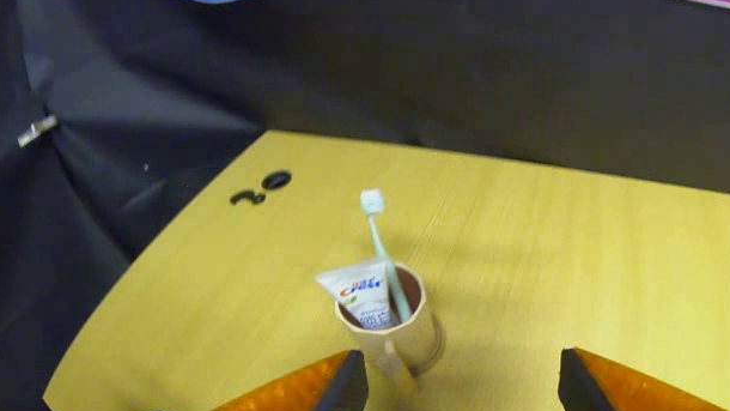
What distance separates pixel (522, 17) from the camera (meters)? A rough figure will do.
0.33
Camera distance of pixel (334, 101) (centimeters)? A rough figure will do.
59
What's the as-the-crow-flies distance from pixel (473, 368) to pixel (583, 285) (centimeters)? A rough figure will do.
16
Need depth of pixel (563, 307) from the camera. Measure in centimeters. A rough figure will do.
36
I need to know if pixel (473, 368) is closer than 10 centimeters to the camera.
Nope.
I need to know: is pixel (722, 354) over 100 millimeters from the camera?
Yep.
